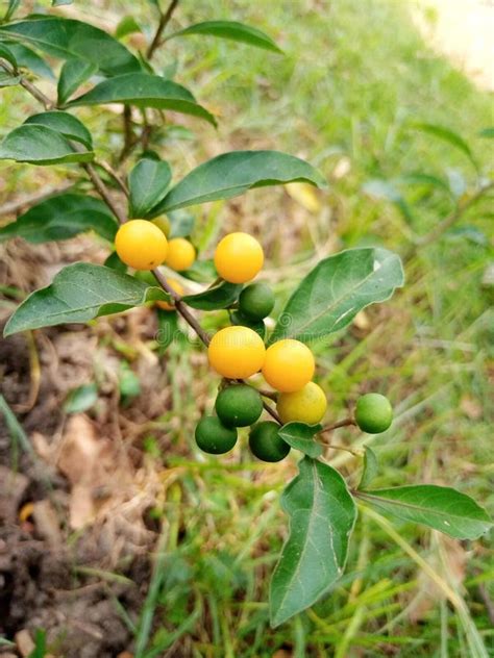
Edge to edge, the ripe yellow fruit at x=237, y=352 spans 11 millimeters.
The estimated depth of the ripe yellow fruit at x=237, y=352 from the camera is 163 millimeters.
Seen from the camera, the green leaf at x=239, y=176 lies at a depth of 188 millimeters.
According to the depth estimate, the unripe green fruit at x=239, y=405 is 165 millimeters from the camera.
